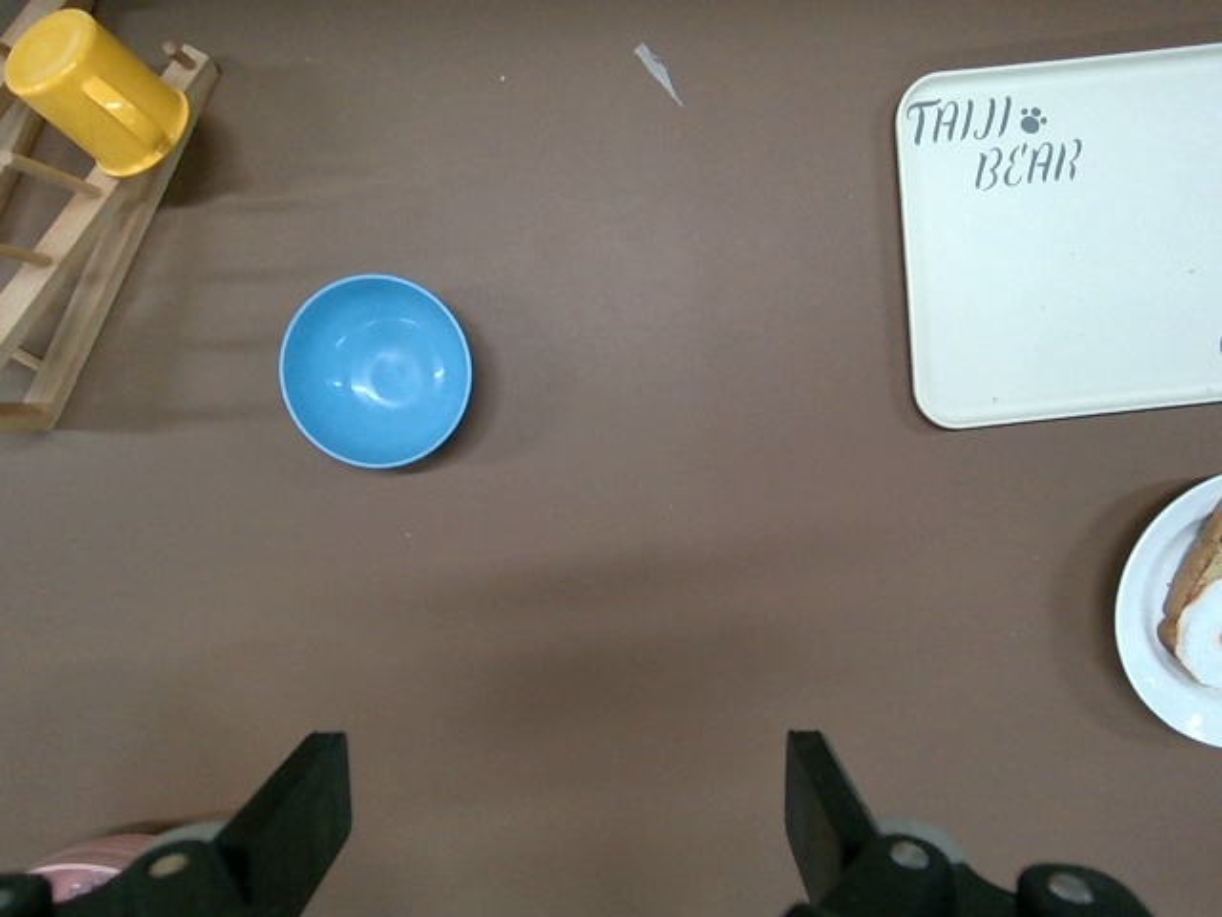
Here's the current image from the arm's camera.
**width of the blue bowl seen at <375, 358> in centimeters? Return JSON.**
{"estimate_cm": 13.4}

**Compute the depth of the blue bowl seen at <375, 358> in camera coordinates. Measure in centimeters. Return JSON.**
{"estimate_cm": 55.4}

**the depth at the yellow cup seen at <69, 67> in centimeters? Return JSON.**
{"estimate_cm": 43.4}

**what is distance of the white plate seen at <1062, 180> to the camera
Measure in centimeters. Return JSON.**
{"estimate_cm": 55.8}

